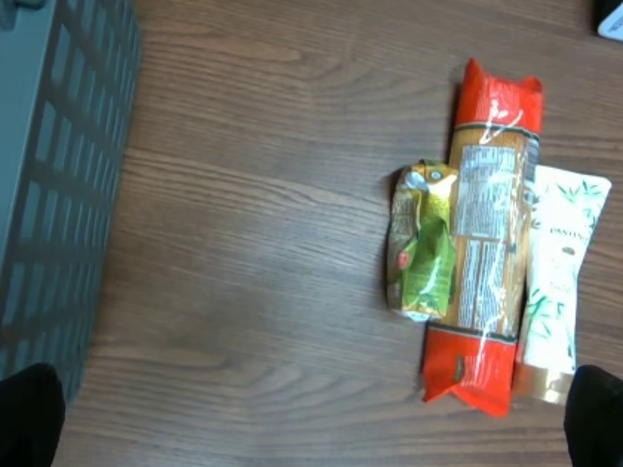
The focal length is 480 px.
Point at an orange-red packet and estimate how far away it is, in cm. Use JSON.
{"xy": [494, 146], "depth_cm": 41.9}
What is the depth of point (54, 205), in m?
0.231
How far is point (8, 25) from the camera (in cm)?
16.8
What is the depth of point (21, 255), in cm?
19.7
